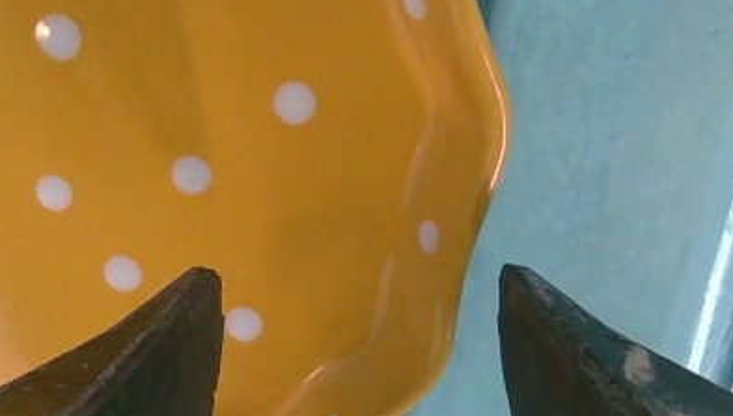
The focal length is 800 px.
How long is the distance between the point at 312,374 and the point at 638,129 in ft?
0.320

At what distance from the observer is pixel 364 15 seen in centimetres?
14.6

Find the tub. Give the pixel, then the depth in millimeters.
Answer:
(666, 23), 186 millimeters

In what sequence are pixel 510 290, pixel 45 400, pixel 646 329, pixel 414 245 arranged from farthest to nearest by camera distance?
pixel 646 329 → pixel 414 245 → pixel 510 290 → pixel 45 400

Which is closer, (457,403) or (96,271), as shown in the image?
(96,271)

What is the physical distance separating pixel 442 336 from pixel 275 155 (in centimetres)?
4.8

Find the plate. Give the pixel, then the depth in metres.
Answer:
(30,23), 0.151 metres

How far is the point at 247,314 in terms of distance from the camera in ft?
0.554

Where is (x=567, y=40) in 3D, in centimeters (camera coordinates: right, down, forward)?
(4.6, -3.9, 18.5)

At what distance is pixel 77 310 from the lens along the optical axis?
0.170 m

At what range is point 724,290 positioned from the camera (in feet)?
0.694

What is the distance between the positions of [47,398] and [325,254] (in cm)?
8.2

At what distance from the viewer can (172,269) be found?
16.7 centimetres

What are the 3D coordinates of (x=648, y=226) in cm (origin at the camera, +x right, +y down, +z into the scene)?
(7.2, 0.5, 20.4)

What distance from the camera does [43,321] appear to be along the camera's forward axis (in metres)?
0.172

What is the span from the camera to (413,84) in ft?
0.492

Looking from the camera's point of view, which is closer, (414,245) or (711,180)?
(414,245)

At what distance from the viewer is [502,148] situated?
141mm

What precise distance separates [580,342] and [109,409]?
0.058 metres
